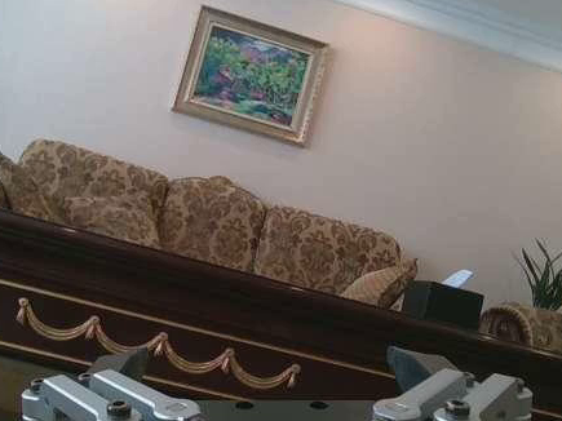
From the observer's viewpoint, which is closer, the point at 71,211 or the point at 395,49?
the point at 71,211

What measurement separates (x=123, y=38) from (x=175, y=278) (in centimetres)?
250.6

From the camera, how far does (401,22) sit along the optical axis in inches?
126.96

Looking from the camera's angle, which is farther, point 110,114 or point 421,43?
point 421,43

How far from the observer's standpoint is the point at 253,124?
116.90 inches

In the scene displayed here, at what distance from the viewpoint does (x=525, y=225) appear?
3207 millimetres

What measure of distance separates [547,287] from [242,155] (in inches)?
73.35

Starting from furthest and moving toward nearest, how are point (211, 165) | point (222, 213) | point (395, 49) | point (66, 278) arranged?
1. point (395, 49)
2. point (211, 165)
3. point (222, 213)
4. point (66, 278)

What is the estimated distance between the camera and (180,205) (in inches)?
100.82

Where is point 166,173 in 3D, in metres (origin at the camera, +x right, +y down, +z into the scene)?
(-0.654, -0.207, 2.847)

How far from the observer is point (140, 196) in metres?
2.471

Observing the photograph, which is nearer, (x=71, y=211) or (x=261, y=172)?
(x=71, y=211)

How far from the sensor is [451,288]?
1052 mm

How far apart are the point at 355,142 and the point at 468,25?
1062 millimetres

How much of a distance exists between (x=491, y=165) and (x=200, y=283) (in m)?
2.850

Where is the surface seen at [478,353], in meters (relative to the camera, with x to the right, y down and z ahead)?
(0.322, 0.235, 0.836)

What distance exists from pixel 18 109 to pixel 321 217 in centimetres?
177.2

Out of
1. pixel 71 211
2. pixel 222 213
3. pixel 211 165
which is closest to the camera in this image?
pixel 71 211

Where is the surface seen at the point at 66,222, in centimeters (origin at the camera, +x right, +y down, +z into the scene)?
(-92.5, 5.3, 211.6)

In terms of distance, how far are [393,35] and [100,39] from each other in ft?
5.738

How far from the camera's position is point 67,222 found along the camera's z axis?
83.39 inches

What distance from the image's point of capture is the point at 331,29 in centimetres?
313.6

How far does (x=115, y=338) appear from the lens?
0.757 m
